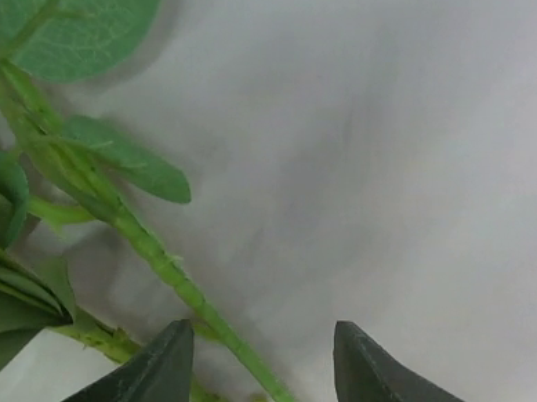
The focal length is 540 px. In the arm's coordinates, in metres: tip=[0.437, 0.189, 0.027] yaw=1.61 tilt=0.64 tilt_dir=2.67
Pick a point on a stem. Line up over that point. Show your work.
Stem: at (116, 344)
Where the gripper would land: (250, 322)
Gap right in the image ≈ -0.038 m
Gap up in the image ≈ 0.001 m
Image right, in the arm's axes = (cos(yaw), sin(yaw)) = (cos(1.61), sin(1.61)) = (-0.039, 0.999)
Image up, in the arm's axes = (-sin(yaw), cos(yaw)) = (-0.999, -0.039)
Move = gap right × image right + gap up × image up = -0.038 × (-0.039, 0.999) + 0.001 × (-0.999, -0.039) = (0.000, -0.038) m
Goal = tip + move = (0.437, 0.189) + (0.000, -0.038) = (0.437, 0.151) m
Distance to move = √(0.000² + (-0.038)²) = 0.038 m
Already lined up (within 0.02 m)? 0.038 ≥ 0.02, so no
